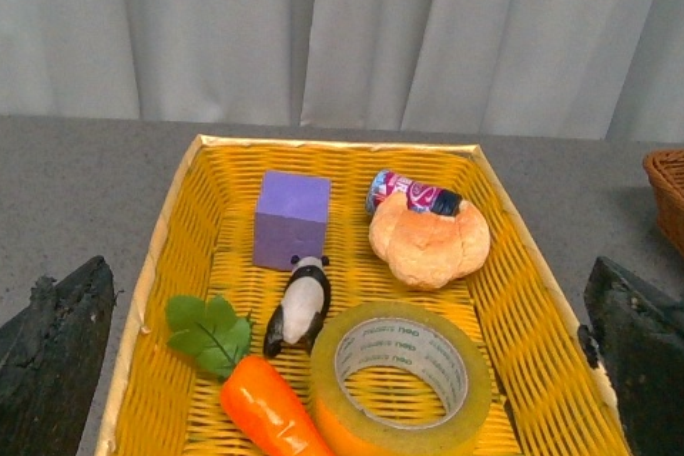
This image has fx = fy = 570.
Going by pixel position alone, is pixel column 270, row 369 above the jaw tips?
no

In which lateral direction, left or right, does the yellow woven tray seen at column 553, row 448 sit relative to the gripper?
right

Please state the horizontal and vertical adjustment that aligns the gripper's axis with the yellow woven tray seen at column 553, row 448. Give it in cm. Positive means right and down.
[15.1, 25.2]

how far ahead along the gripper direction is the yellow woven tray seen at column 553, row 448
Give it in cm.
13.6

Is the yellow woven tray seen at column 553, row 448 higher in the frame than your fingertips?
no

